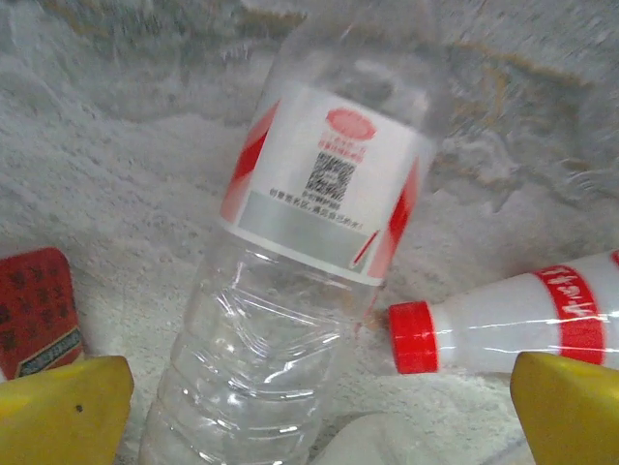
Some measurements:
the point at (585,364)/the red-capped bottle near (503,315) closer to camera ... the point at (585,364)
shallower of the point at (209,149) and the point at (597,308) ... the point at (597,308)
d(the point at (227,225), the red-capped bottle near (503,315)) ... 11.1 cm
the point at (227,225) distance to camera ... 11.6 cm
